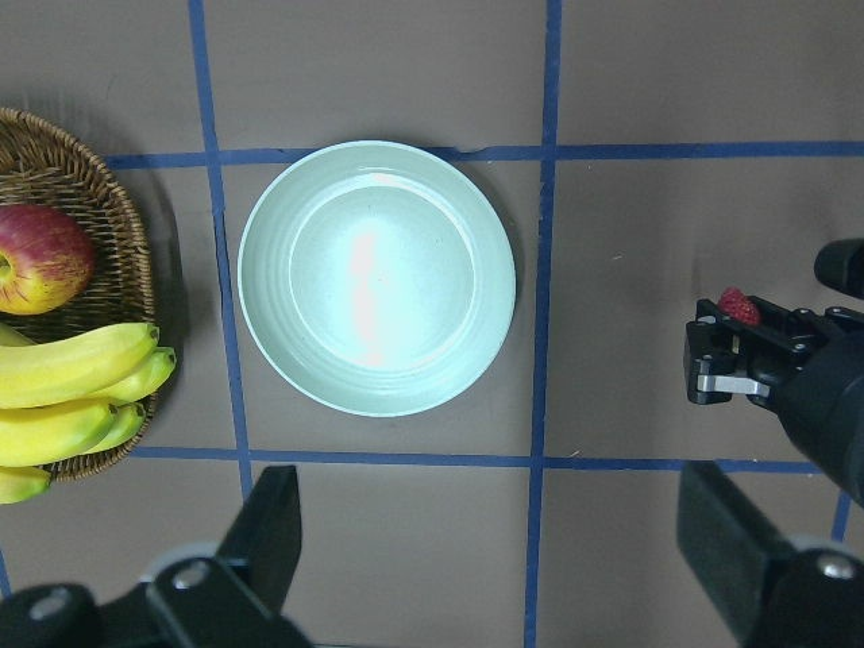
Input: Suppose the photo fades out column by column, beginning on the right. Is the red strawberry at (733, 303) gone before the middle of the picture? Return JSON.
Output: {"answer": "yes"}
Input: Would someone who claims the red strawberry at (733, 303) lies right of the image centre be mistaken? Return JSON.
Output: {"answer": "no"}
